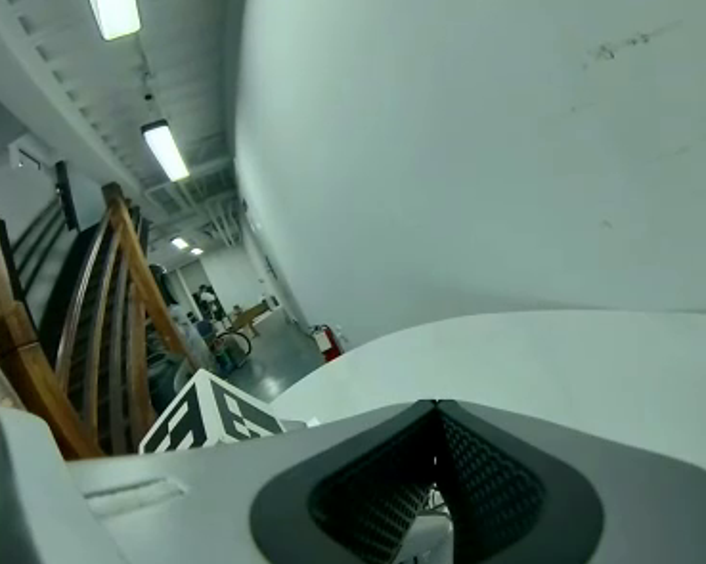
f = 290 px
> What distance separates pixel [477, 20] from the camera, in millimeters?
264 mm
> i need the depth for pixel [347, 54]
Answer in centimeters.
54.2 cm
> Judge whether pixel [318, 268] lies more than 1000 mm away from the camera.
yes
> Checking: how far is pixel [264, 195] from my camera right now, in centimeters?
210.4 cm
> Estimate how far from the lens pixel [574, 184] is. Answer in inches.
10.2 in
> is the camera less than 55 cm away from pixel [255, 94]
no
